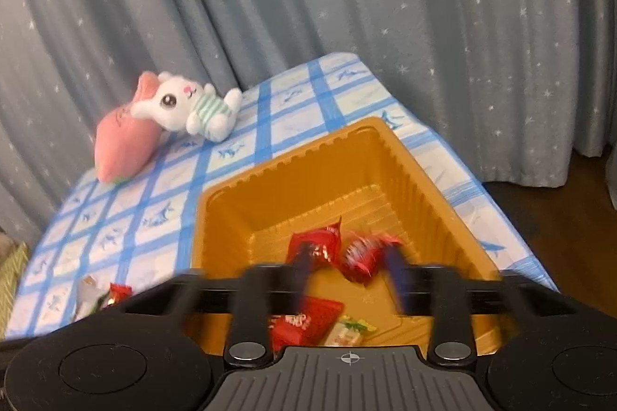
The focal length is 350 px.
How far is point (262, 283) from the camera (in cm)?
8.4
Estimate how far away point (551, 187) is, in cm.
115.4
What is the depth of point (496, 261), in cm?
25.6
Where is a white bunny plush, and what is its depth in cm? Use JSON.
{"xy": [187, 105], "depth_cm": 54.2}
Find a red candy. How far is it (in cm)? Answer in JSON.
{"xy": [325, 240], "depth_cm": 29.8}
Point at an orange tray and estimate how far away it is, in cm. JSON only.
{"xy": [359, 174], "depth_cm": 37.5}
